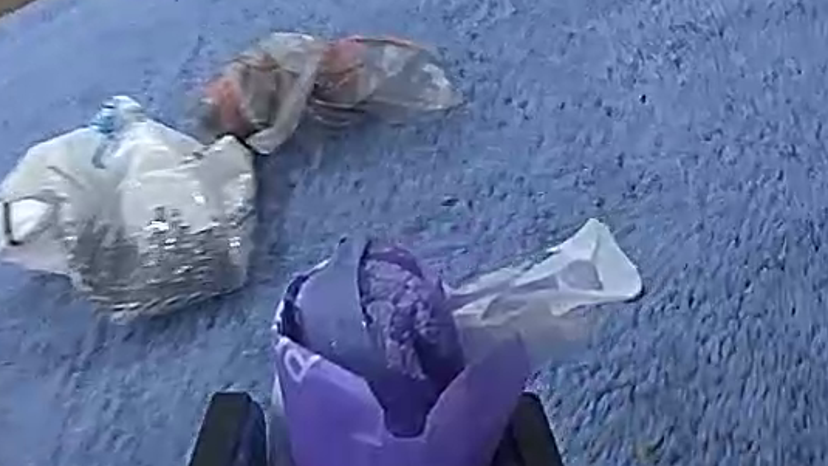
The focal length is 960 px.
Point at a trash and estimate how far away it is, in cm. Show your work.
Location: (135, 211)
Opposite edges: (93, 302), (163, 124)
Apparent size = √((163 - 93)² + (302 - 124)²) = 191 px
Actual size ≈ 5.8 cm
Distance = focal length · actual size / apparent size = 960 · 5.8 / 191 = 29.2 cm
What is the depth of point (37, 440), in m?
0.27
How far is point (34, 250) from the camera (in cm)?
31.5
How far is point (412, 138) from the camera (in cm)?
28.5
